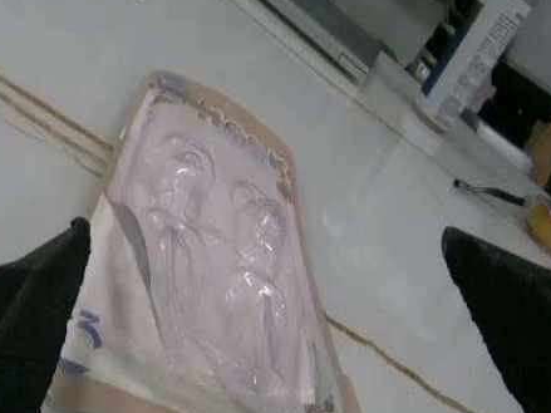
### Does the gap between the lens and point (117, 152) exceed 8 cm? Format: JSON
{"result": true}

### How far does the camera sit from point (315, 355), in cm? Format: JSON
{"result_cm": 18.1}

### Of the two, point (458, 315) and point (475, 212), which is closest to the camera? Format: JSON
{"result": "point (458, 315)"}

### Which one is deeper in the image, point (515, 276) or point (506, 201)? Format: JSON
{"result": "point (506, 201)"}

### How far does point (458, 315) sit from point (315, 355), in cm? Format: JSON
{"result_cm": 14.6}

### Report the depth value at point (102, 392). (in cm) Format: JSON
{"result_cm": 12.1}

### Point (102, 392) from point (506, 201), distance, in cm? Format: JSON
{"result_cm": 49.6}

